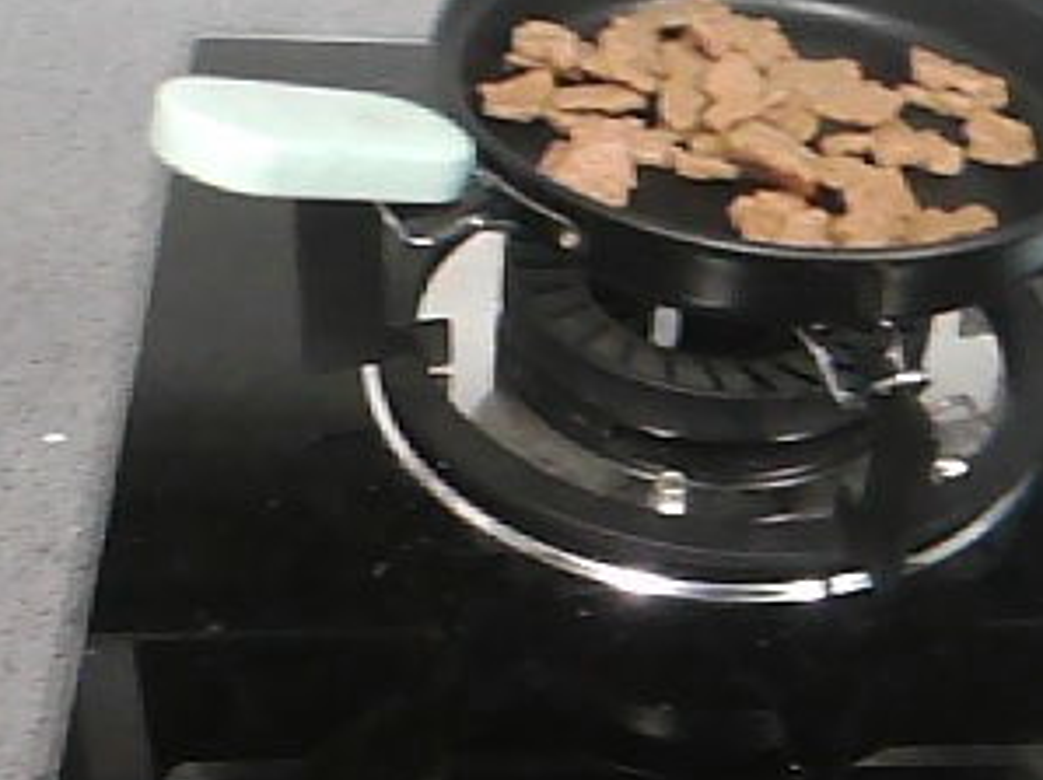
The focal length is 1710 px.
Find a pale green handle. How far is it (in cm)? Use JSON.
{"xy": [236, 134], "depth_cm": 30.0}
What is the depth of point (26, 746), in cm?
35.4
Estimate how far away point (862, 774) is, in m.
0.358
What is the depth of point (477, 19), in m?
0.413
